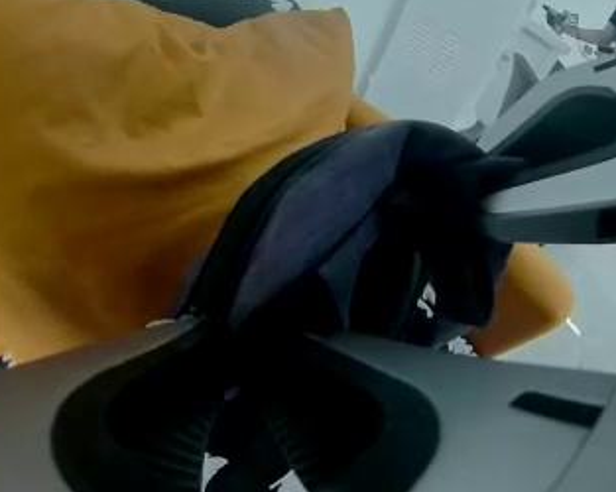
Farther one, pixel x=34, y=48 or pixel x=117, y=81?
pixel x=117, y=81
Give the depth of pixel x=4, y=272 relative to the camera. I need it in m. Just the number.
0.152
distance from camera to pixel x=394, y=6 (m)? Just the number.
0.645
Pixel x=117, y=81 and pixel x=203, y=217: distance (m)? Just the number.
0.132
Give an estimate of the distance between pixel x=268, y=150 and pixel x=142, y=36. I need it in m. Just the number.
0.156
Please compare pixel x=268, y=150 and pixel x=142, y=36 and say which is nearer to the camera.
pixel x=142, y=36
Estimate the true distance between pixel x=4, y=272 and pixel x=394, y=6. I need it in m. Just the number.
0.946
